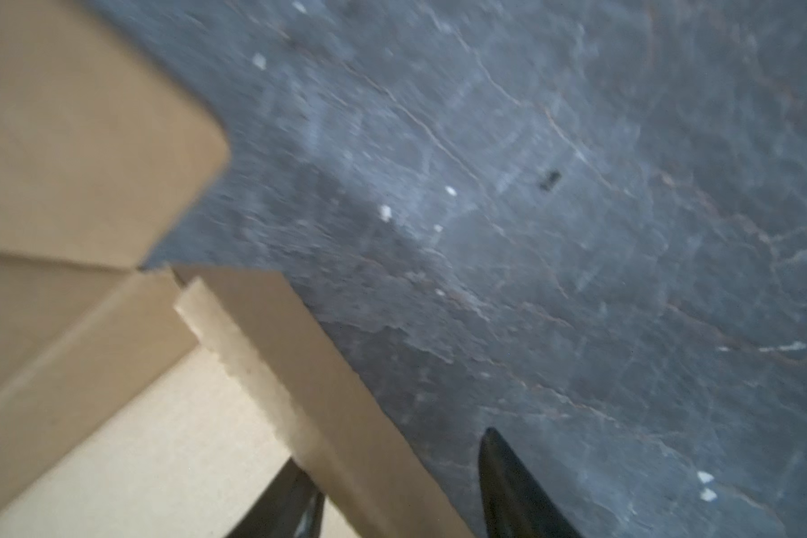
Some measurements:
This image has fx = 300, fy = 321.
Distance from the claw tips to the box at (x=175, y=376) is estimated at 97 millimeters.
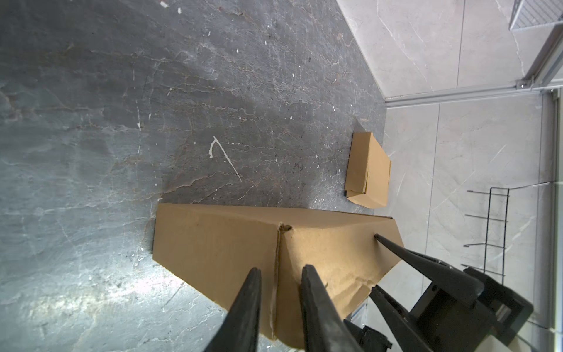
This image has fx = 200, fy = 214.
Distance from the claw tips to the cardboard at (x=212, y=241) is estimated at 61 millimeters.
